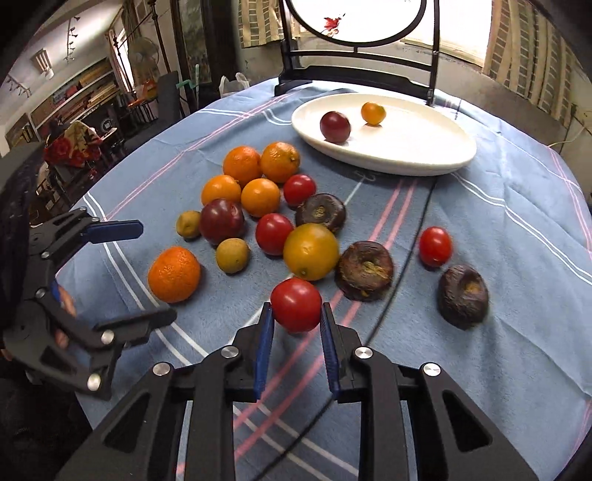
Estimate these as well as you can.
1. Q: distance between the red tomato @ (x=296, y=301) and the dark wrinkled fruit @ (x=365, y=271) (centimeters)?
Best guess: 5.6 cm.
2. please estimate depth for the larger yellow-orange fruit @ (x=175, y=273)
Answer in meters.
The camera is 0.141 m from the larger yellow-orange fruit @ (x=175, y=273).
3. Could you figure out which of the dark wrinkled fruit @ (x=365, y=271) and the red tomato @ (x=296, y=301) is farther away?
Farther: the dark wrinkled fruit
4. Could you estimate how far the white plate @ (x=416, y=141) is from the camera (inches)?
Roughly 10.2 in from the viewpoint.
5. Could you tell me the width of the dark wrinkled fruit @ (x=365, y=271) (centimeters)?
Best guess: 4.0 cm.
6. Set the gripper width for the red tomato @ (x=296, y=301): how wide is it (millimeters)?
Looks like 26 mm.
